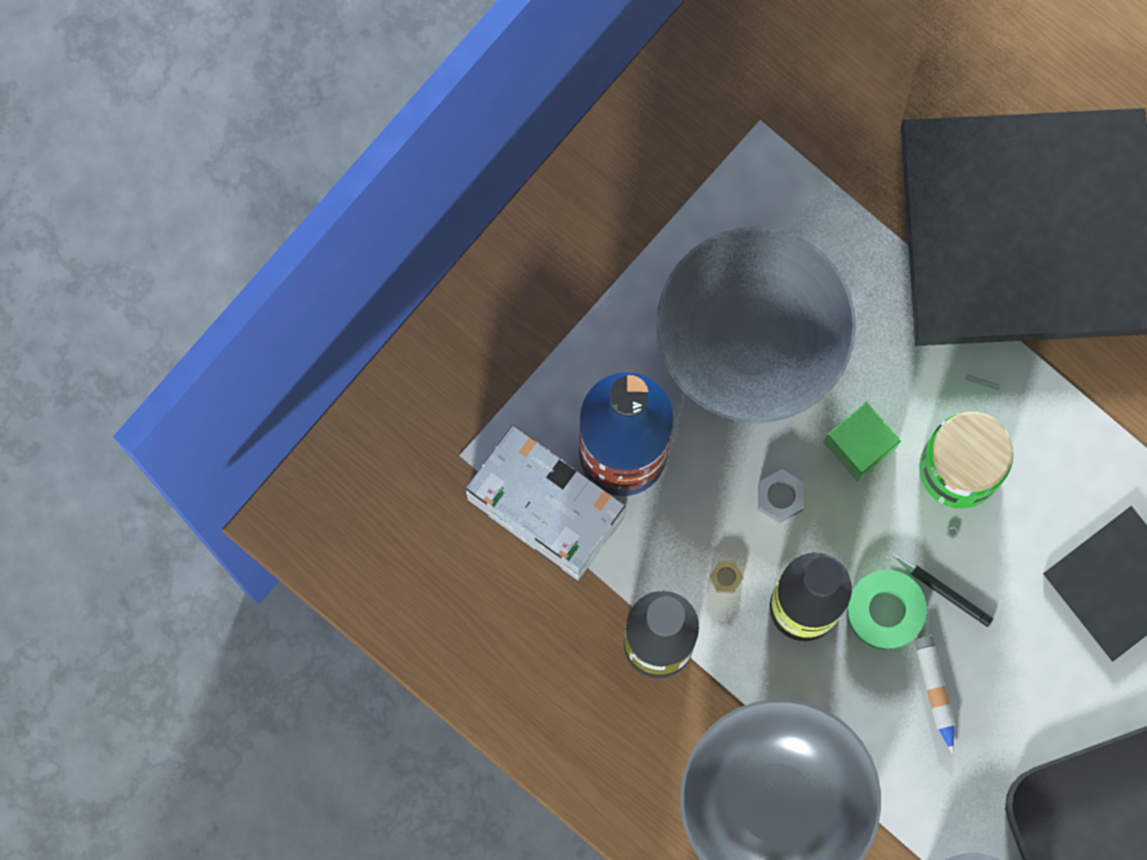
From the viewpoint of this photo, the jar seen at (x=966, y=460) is 2.8 meters away.
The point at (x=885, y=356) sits 3.0 meters from the camera.
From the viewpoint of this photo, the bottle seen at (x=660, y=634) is 2.7 meters away.
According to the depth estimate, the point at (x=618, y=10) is 3.0 meters from the camera.
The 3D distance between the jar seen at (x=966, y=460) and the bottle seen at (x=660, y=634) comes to 0.3 meters.
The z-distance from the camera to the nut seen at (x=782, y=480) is 2.9 meters.
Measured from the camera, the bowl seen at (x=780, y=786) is 2.9 meters away.
